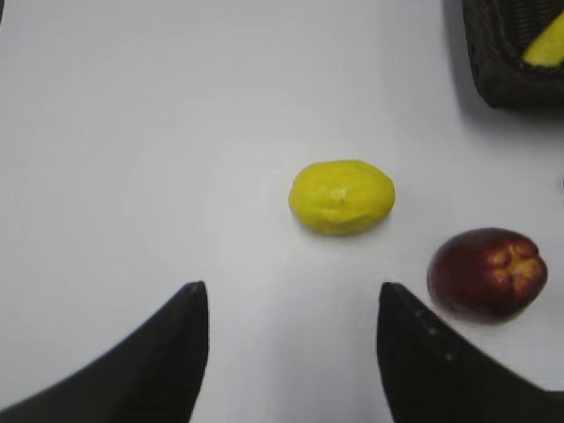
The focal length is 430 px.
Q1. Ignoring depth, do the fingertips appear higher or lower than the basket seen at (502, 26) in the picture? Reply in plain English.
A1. The fingertips are lower in the picture.

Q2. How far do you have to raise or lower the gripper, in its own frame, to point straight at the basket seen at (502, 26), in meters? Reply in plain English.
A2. In end-effector coordinates, the vertical delta from the gripper's pointing axis to the basket is 0.079 m up.

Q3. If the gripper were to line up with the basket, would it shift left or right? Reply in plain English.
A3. The lateral correction needed for the basket is to the right.

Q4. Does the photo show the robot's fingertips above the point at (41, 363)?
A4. Yes.

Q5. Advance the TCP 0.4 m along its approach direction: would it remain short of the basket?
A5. No.

